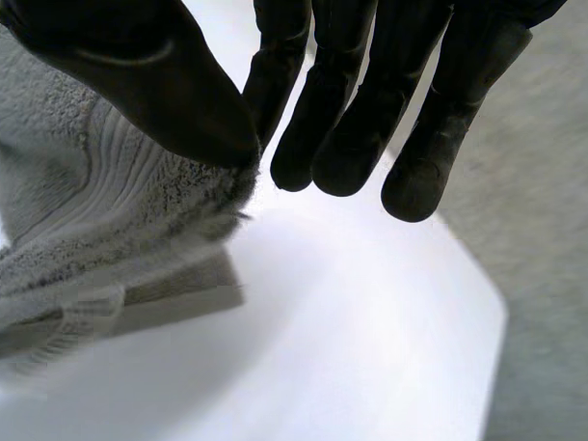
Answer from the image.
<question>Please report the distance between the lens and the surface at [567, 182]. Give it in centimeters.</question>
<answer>Approximately 57.8 cm.</answer>
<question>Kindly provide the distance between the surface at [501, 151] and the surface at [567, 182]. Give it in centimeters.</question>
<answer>Approximately 10.4 cm.</answer>
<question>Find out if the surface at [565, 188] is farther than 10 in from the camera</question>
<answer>Yes.</answer>
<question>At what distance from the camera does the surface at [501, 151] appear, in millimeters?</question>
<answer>Approximately 611 mm.</answer>
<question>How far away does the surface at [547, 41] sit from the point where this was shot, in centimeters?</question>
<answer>Approximately 53.3 cm.</answer>
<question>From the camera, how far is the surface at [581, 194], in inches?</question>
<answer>Approximately 22.5 in.</answer>
